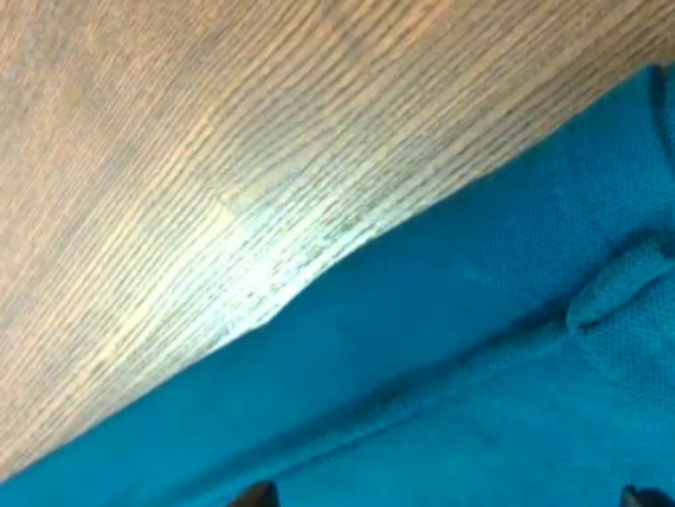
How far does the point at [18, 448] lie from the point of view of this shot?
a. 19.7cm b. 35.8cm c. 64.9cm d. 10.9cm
b

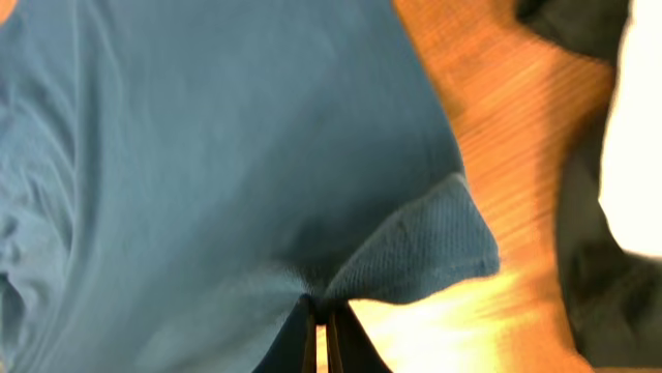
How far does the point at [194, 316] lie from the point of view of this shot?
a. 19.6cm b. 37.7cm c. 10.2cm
b

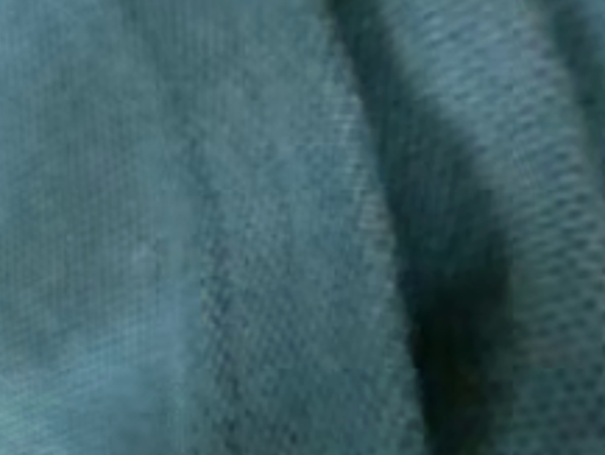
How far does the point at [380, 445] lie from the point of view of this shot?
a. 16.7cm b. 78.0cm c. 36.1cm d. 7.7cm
d

